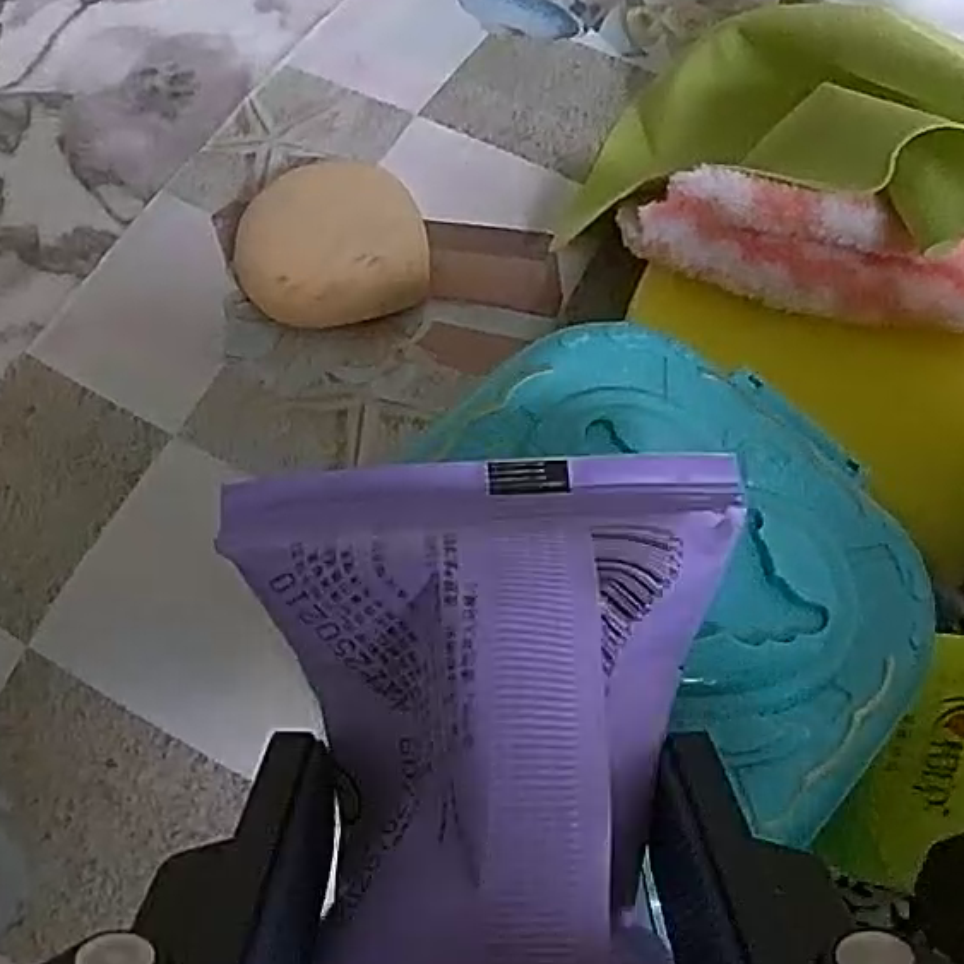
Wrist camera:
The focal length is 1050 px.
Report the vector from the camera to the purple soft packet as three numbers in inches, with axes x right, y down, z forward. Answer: (0.0, 0.5, 3.9)
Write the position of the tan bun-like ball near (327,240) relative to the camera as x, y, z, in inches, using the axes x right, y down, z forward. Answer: (-1.5, -2.5, 10.1)
